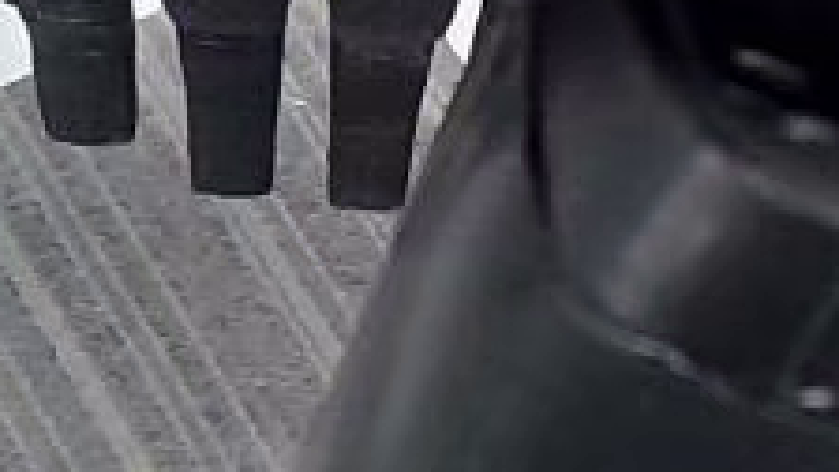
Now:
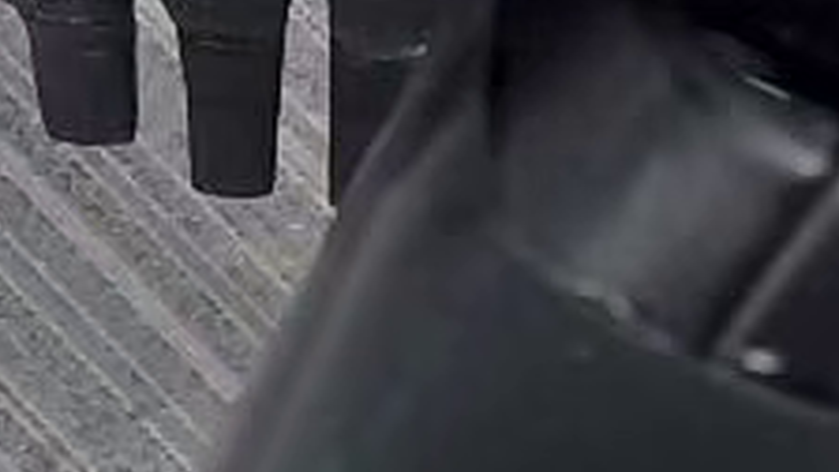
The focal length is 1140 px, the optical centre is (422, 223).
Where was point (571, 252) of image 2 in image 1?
moved
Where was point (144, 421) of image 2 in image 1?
out of view
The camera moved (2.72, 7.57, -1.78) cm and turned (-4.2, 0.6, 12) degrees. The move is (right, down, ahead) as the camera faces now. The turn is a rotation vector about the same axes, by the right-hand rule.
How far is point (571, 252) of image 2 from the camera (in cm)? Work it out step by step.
Same point in image 1: it moved, so can't triangulate
Estimated depth ~ 5.5 cm
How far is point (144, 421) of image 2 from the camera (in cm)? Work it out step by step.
Same point in image 1: out of view, so can't triangulate
Estimated depth ~ 59.5 cm
